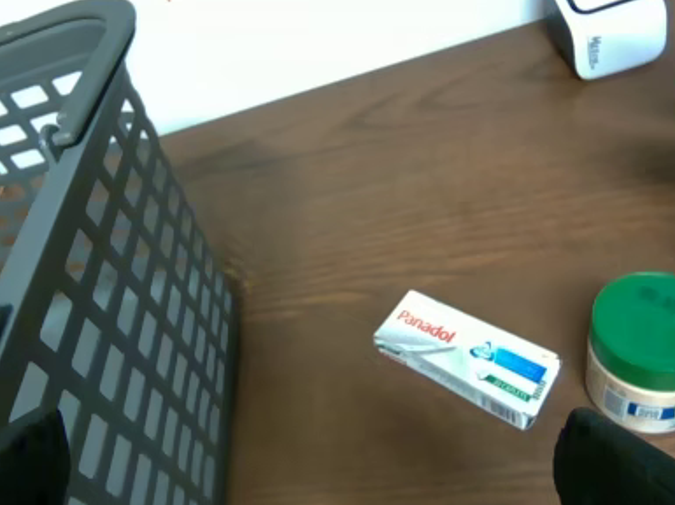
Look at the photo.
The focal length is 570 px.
Q: Would the white barcode scanner need a longer hook than the green-lidded jar to pull it in to the camera?
A: Yes
Q: Should the photographer's focus distance for the white barcode scanner be set farther or nearer compared with that for the green-lidded jar?
A: Farther
